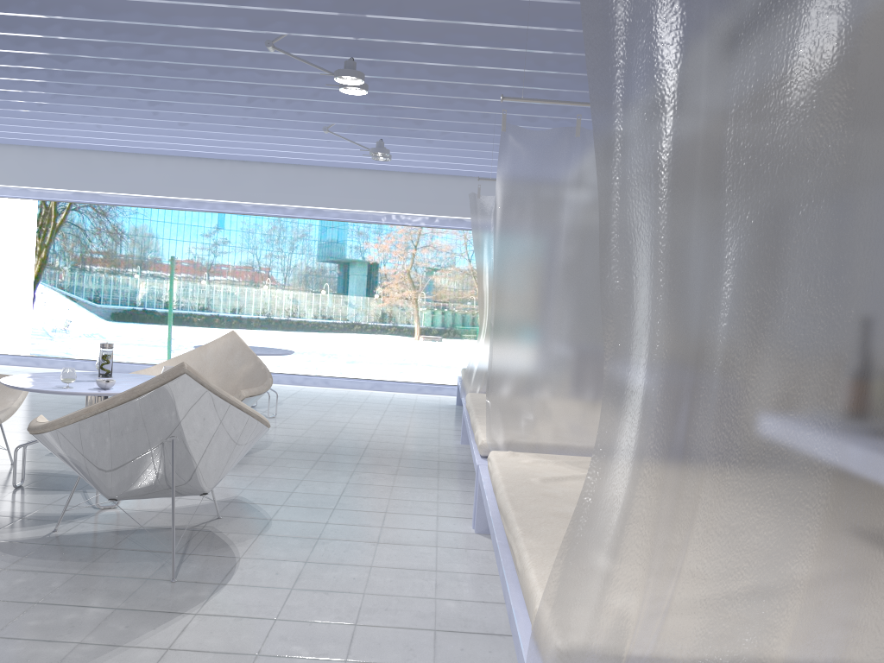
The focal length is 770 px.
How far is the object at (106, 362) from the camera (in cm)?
373.7
